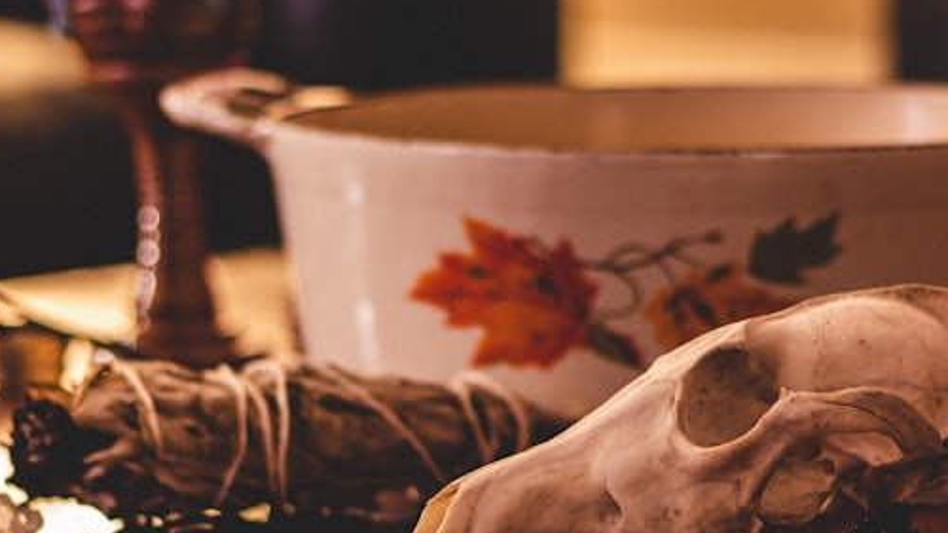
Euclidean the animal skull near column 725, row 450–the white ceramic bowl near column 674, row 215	18.4 cm.
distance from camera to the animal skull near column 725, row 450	94.0 cm.
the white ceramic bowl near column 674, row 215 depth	111.2 cm.
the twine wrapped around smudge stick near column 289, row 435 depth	109.5 cm.
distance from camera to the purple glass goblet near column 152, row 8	132.1 cm.
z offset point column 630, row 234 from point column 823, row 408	17.3 cm.
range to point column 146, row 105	133.4 cm.
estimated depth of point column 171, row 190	133.9 cm.
